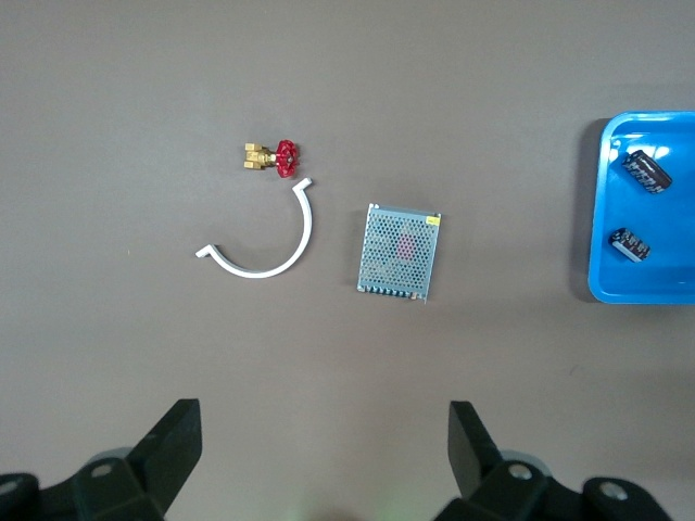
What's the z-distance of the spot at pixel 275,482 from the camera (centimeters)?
69.1
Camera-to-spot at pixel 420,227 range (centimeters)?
58.0
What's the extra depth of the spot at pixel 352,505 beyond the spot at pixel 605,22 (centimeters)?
12.3
